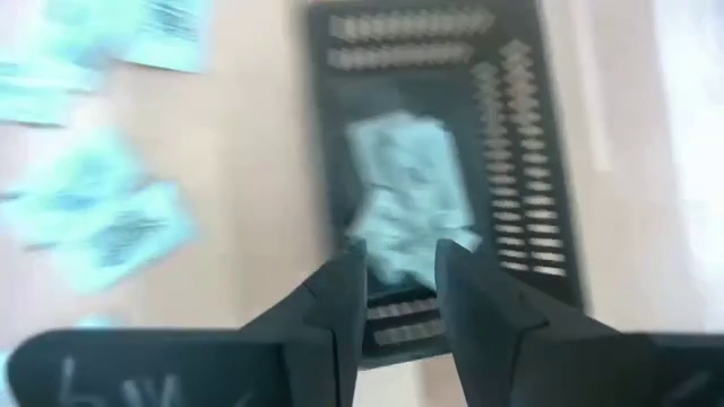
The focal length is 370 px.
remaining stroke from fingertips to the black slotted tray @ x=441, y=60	126mm.
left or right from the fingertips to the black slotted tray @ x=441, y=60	Right.
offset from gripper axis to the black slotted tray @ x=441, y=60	35mm right / 60mm up.
